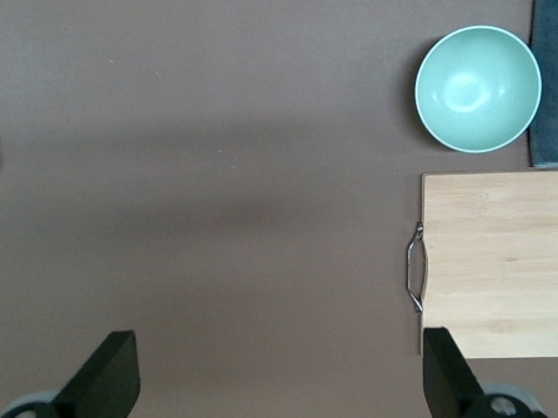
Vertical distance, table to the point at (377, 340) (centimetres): 0.0
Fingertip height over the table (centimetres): 41.6
